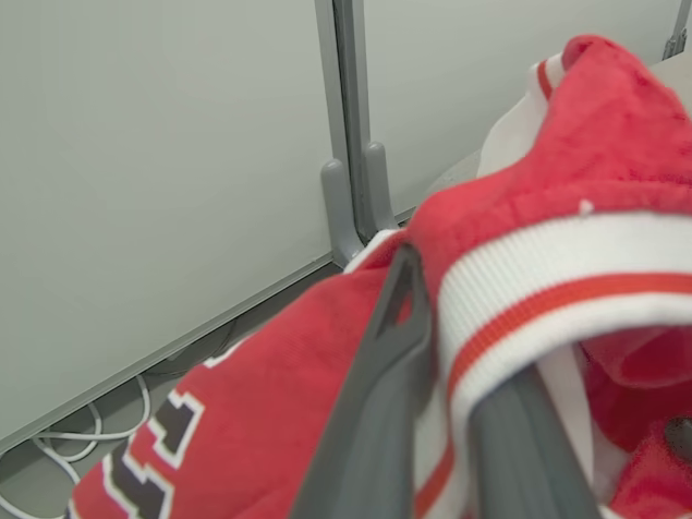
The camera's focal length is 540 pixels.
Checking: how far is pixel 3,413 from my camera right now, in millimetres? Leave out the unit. 692
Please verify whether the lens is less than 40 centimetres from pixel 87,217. nope
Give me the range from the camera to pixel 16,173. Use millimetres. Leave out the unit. 573
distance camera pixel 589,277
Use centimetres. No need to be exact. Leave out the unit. 7
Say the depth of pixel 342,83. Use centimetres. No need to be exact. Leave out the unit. 76
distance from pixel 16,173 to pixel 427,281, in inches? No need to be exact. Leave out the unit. 23
